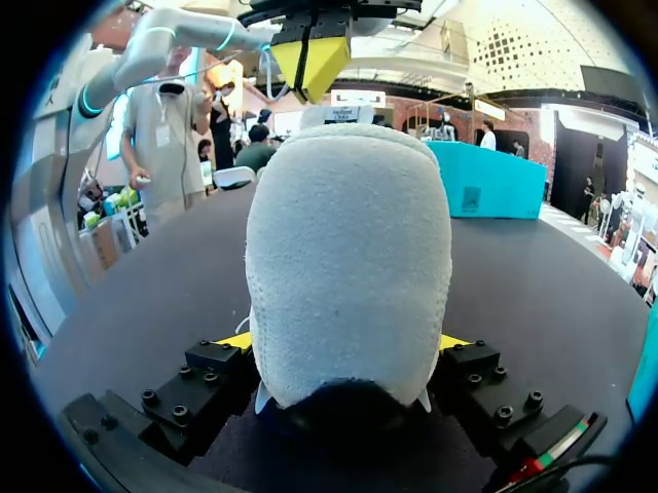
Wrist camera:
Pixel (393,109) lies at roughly 216.9 inches from the camera.
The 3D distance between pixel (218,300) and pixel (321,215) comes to 6.8 inches.
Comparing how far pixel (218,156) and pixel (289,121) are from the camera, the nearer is pixel (218,156).
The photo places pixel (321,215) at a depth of 2.1 inches.
